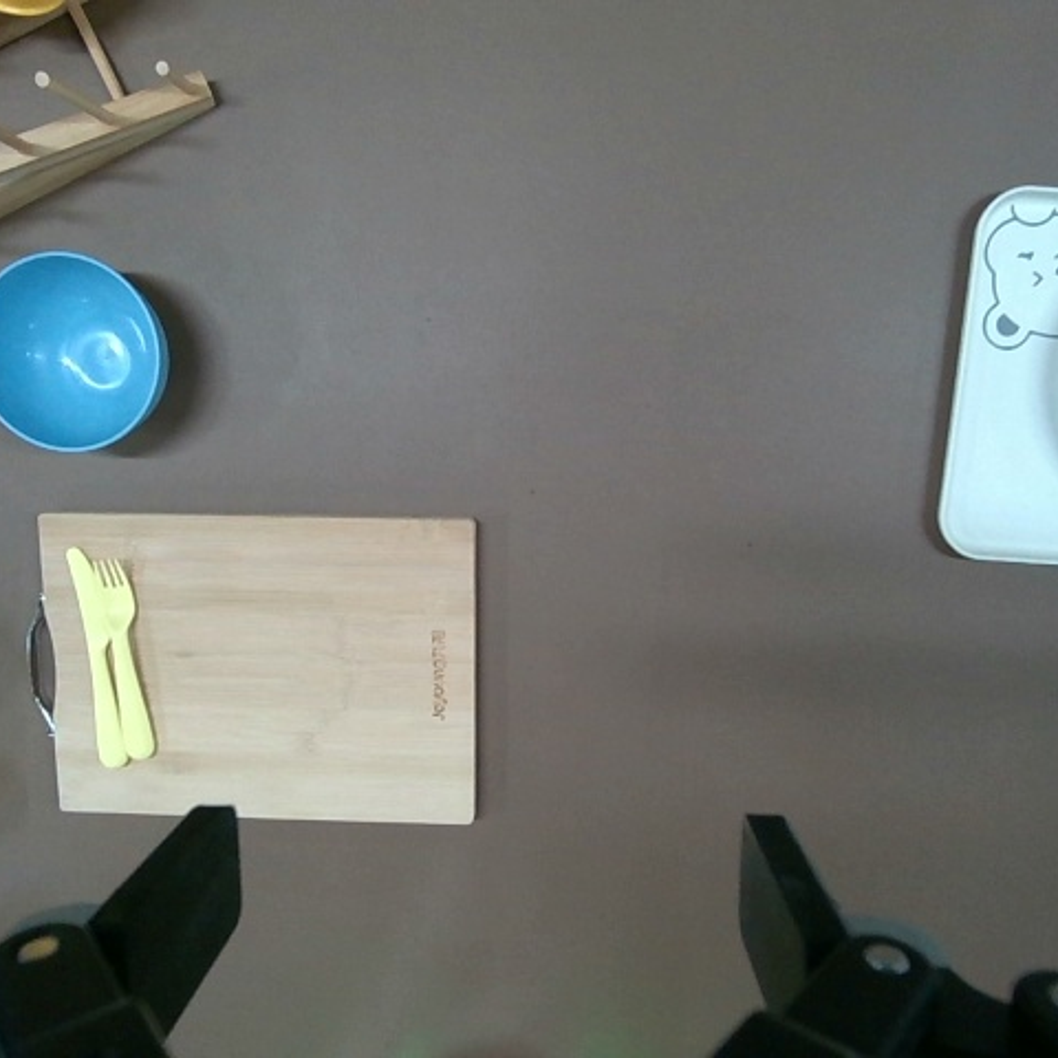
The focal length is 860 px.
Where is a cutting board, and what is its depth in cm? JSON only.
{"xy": [305, 644], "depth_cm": 64.6}
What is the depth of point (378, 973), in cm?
69.3
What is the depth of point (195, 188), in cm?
61.5
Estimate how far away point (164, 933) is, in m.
0.122
